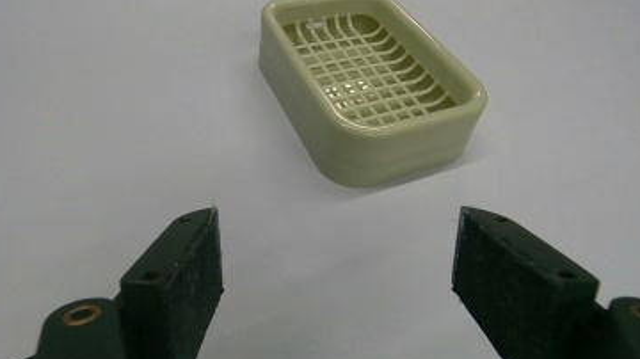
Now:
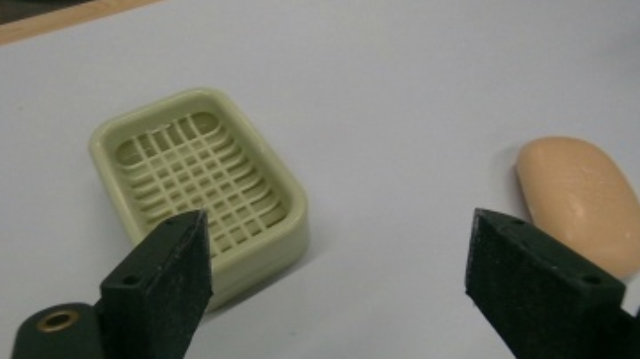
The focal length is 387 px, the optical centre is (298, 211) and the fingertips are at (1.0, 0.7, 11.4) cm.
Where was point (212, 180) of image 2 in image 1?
[374, 71]
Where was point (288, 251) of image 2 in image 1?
[450, 144]
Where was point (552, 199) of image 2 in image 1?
out of view
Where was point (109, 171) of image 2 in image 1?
[286, 39]
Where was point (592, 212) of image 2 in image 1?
out of view
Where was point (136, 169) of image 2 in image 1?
[297, 51]
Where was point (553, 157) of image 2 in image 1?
out of view
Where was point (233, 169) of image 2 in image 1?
[395, 66]
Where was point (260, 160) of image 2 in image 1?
[427, 58]
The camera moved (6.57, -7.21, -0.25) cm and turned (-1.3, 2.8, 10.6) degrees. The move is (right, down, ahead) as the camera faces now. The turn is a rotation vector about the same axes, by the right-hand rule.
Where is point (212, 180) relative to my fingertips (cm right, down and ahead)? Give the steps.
Match in image 1: (374, 71)
Lens distortion: small
Without the rotation = (374, 71) rotated by (1.3, -2.8, -10.6) degrees = (327, 52)
Parallax in y = 52 − 180 = -128 px
Pixels from centre = 52 − 211 = -159 px
Depth = (focal length × move down − pixels from centre × move ahead) / parallax = (387 × (-7.21) − (-159) × (-0.25)) / (-128) = (-2790.27 − 39.75) / (-128) = -2830.02 / (-128) = 22.1 cm
Right of the camera = (x − centre x) × depth / focal length = (212 − 298) × 22.1 / 387 = -4.9 cm
Down from the camera = (y − centre y) × depth / focal length = (180 − 211) × 22.1 / 387 = -1.8 cm
From the fingertips = (right, down, depth) − fingertips = (-4.9, -1.8, 22.1) − (1.0, 0.7, 11.4) = (-5.9, -2.5, 10.7) cm
Between the fingers? no
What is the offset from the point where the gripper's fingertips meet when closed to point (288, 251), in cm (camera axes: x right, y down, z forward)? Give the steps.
Match in image 1: (450, 144)
Lens distortion: small
Without the rotation = (450, 144) rotated by (1.3, -2.8, -10.6) degrees = (414, 111)
Parallax in y = 111 − 251 = -140 px
Pixels from centre = 111 − 211 = -100 px
Depth = (focal length × move down − pixels from centre × move ahead) / parallax = (387 × (-7.21) − (-100) × (-0.25)) / (-140) = (-2790.27 − 25) / (-140) = -2815.27 / (-140) = 20.1 cm
Right of the camera = (x − centre x) × depth / focal length = (288 − 298) × 20.1 / 387 = -0.5 cm
Down from the camera = (y − centre y) × depth / focal length = (251 − 211) × 20.1 / 387 = 2.1 cm
From the fingertips = (right, down, depth) − fingertips = (-0.5, 2.1, 20.1) − (1.0, 0.7, 11.4) = (-1.5, 1.4, 8.7) cm
Between the fingers? no
